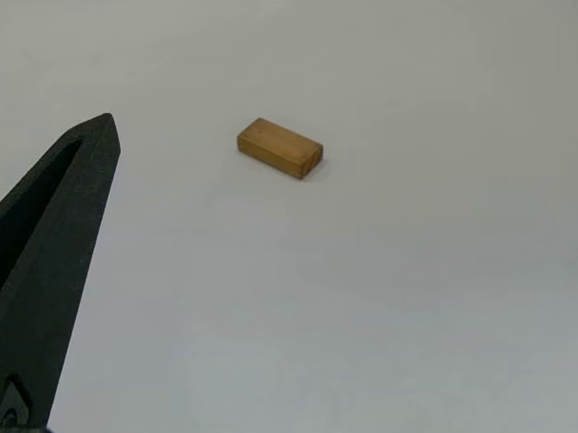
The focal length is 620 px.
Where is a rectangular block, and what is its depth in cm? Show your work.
Pixel: (283, 149)
Edge pixels: (243, 130), (316, 164)
Span in the image = sqrt((316 - 243)**2 + (164 - 130)**2) = 81 px
Physical span ~ 6.2 cm
Distance = focal length * physical span / span in the image = 620 * 6.2 / 81 = 47.5 cm
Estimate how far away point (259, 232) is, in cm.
40.3
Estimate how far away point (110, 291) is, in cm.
36.6
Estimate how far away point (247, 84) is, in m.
0.537
